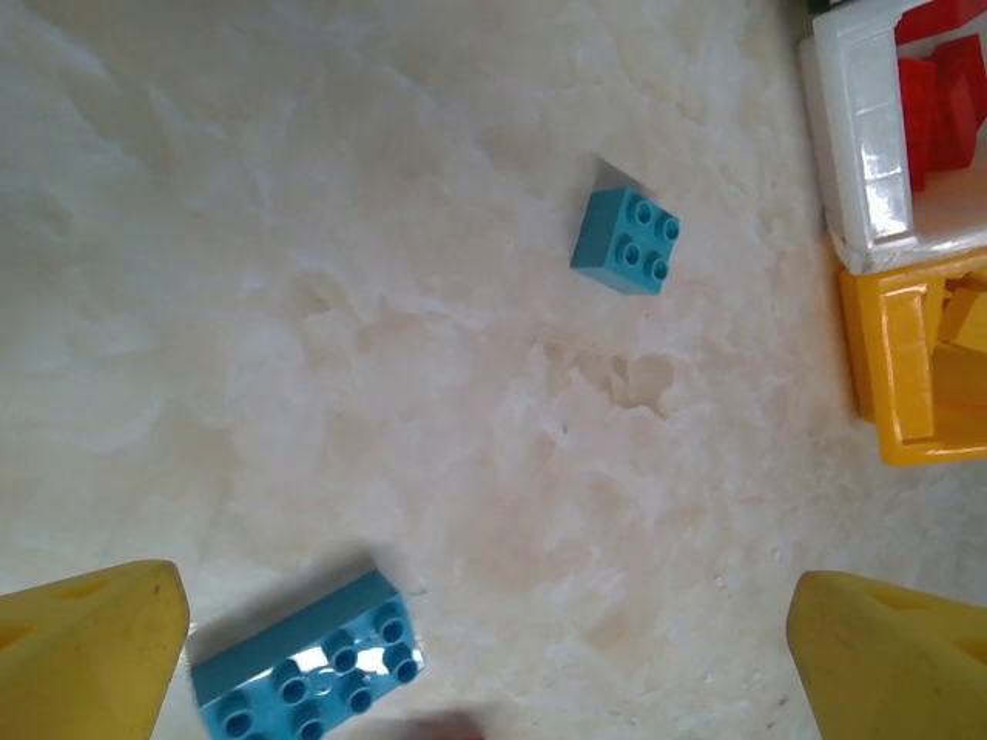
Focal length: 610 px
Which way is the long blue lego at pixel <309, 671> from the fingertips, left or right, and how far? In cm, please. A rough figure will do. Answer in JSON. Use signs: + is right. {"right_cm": -5}
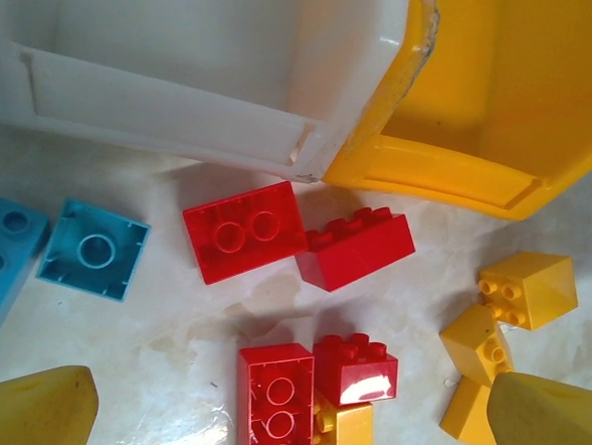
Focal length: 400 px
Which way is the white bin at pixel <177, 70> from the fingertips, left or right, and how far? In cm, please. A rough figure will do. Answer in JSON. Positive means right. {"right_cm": -5}
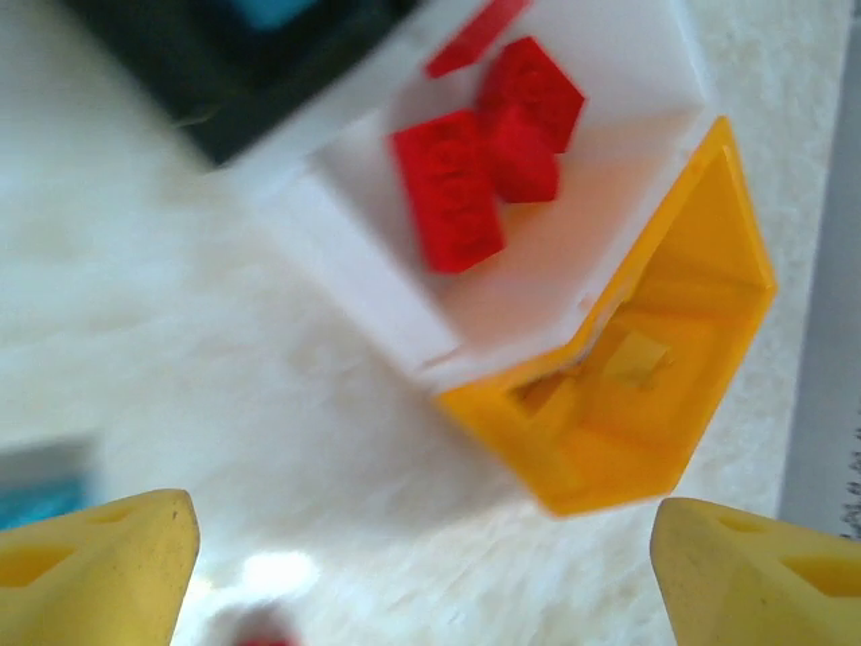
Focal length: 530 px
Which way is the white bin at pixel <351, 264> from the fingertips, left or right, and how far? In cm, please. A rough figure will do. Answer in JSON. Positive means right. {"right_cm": -3}
